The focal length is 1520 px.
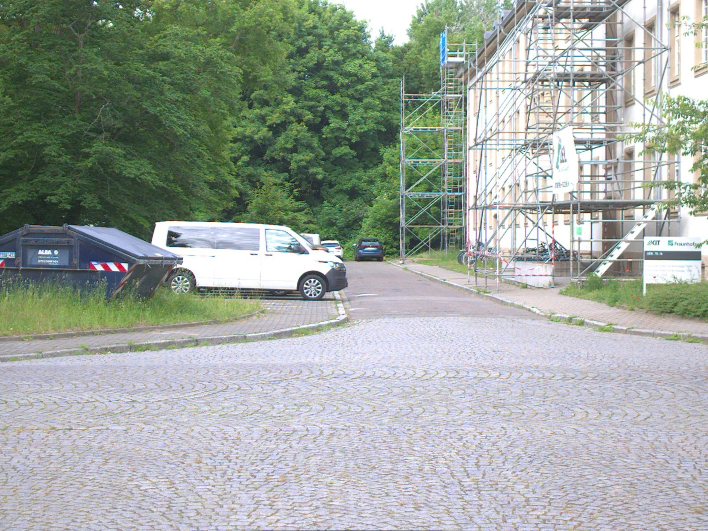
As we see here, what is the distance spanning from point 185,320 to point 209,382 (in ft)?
34.3

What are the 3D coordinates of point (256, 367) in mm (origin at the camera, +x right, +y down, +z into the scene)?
(-1085, 1131, 16878)

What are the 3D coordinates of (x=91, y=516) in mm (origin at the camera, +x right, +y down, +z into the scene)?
(-1428, 1358, 8247)

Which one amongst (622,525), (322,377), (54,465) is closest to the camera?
(622,525)

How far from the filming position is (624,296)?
3289 centimetres

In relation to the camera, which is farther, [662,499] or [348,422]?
[348,422]

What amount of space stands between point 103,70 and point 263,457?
185 feet

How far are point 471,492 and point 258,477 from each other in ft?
4.59

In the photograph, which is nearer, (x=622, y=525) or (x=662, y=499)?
(x=622, y=525)

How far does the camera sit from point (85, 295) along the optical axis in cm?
2550

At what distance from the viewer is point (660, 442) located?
36.7 feet

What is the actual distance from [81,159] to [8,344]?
3213 centimetres

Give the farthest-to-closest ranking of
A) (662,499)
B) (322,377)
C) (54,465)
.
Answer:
(322,377) > (54,465) > (662,499)

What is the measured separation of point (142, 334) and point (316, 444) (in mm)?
12914

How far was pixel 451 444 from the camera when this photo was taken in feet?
36.1

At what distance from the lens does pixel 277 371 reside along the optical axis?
16.5 meters

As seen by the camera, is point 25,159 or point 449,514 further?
point 25,159

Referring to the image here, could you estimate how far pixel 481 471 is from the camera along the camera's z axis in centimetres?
969

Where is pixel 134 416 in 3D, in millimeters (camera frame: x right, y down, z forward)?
(-1826, 1250, 12622)

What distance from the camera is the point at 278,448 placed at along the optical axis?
10791 millimetres

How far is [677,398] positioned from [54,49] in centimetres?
5120

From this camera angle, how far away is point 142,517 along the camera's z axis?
821 centimetres

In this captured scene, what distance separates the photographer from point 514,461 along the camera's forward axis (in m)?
10.2
